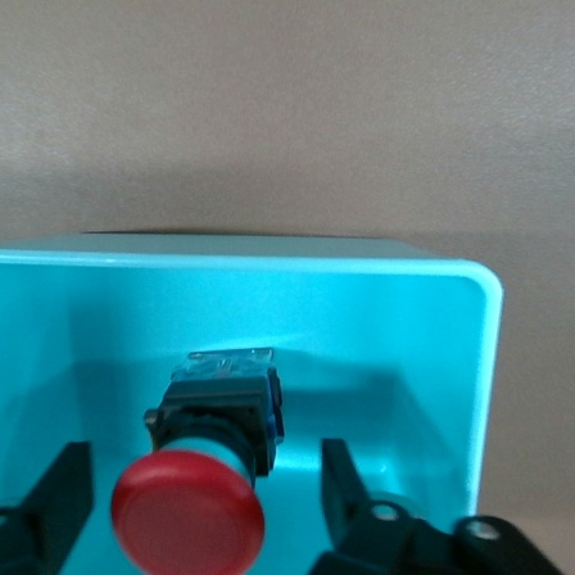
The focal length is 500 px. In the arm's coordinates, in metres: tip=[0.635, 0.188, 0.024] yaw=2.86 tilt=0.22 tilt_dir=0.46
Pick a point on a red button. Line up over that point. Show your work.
Red button: pixel (190, 512)
Going straight down, the gripper lands at: (226, 411)
Error right in the picture ≈ 0.008 m (measured parallel to the ground, though from here the point appears left of the landing spot)
Error up in the picture ≈ 0.019 m (measured parallel to the ground, though from here the point appears below the landing spot)
Picture right, in the arm's axes = (cos(yaw), sin(yaw)) = (cos(2.86), sin(2.86)) = (-0.961, 0.278)
Picture up, in the arm's axes = (-sin(yaw), cos(yaw)) = (-0.278, -0.961)
Move = error right × picture right + error up × picture up = 0.008 × (-0.961, 0.278) + 0.019 × (-0.278, -0.961) = (-0.013, -0.016) m
New position = tip + move = (0.635, 0.188) + (-0.013, -0.016) = (0.622, 0.172) m
Length of the move = √((-0.013)² + (-0.016)²) = 0.021 m
Lined up before moving (within 0.02 m)? 0.021 ≥ 0.02, so no
